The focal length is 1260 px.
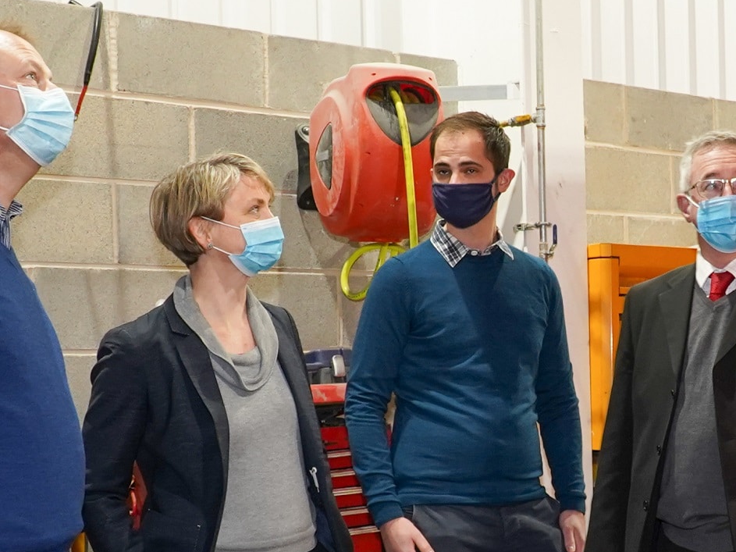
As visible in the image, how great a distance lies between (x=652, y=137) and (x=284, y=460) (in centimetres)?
304

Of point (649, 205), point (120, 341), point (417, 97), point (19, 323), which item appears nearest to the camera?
point (19, 323)

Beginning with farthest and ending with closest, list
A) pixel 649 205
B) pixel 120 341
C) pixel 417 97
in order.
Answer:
pixel 649 205
pixel 417 97
pixel 120 341

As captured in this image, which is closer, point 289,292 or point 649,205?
point 289,292

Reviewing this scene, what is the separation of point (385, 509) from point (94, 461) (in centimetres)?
78

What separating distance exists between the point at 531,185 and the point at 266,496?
6.46ft

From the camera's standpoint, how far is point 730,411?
271cm

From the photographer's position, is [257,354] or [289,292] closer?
[257,354]

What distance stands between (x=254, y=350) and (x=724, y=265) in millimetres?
1120

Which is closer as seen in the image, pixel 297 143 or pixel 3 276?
pixel 3 276

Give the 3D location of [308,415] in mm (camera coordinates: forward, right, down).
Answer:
(2964, -134, 325)

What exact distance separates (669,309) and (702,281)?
0.11 metres

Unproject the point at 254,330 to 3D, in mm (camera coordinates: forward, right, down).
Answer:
(3007, -255, 130)

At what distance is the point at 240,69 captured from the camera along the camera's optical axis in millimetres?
4495

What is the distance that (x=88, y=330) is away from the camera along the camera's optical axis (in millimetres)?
4148

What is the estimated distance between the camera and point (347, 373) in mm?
4008

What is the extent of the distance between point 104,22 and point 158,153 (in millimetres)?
431

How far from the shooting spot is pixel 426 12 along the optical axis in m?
4.96

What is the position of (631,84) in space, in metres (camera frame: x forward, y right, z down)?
(5.39, 1.13, -0.83)

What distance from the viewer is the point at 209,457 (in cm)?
279

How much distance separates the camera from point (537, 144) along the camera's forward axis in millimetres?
4433

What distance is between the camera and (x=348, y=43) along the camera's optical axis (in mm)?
4763

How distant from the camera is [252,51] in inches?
178
